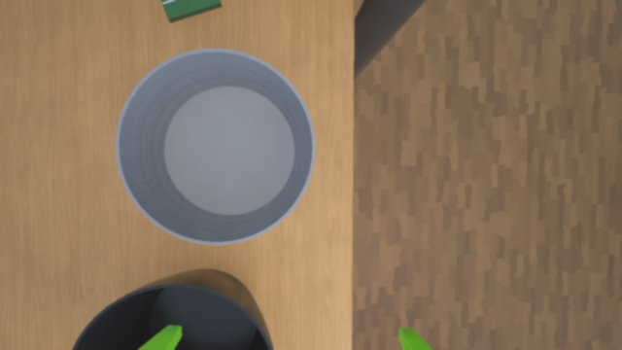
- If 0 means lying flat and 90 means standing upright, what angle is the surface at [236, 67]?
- about 82°
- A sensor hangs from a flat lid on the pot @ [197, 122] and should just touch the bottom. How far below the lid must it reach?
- about 4.2 inches
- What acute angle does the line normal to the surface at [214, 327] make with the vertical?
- about 0°
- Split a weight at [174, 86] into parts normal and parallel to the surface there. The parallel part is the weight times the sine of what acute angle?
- about 80°
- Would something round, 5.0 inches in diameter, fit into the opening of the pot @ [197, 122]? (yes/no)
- yes
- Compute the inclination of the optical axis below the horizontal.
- about 85°
